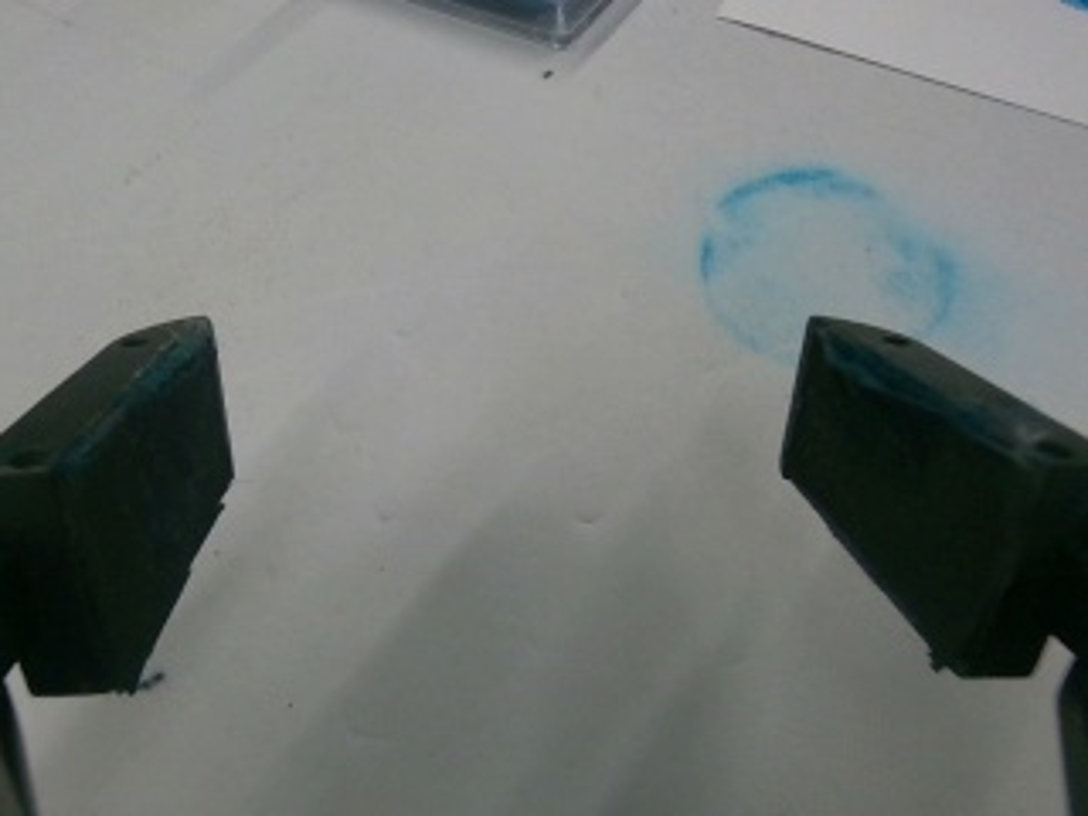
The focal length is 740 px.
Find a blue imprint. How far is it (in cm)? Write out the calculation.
Position in the image: (810, 249)
Edge pixels: (703, 282), (927, 237)
Apparent size = sqrt((927 - 703)^2 + (282 - 237)^2) = 228 px
Physical size ≈ 4.4 cm
Distance from the camera = focal length * physical size / apparent size = 740 * 4.4 / 228 = 14.3 cm
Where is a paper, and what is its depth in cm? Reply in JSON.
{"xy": [1082, 59], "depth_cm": 15.6}
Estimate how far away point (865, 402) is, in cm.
8.5
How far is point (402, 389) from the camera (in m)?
0.147
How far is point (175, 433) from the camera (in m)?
0.085
